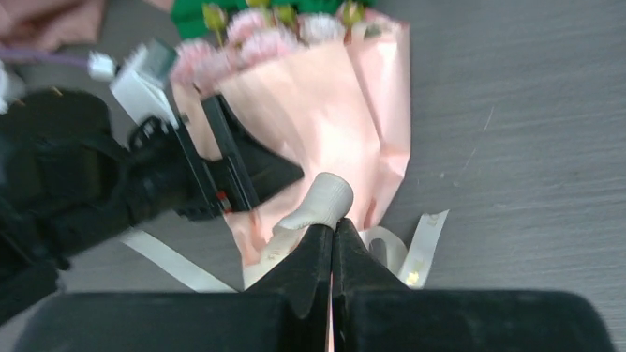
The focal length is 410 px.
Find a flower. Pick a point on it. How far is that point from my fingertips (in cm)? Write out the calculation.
Where the fingertips would meet: at (330, 226), depth ≈ 14.9 cm
Flower: at (273, 42), depth ≈ 39.7 cm
Forward = object depth - fingertip depth = 39.7 - 14.9 = 24.8 cm
Right of the fingertips ≈ -6.2 cm
Down from the fingertips ≈ -15.0 cm
Total distance = √(forward² + right² + down²) = √(24.8² + (-6.2)² + (-15.0)²) = 29.6 cm
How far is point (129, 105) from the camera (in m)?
0.338
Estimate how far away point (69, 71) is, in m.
0.549
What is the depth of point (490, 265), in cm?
40.5
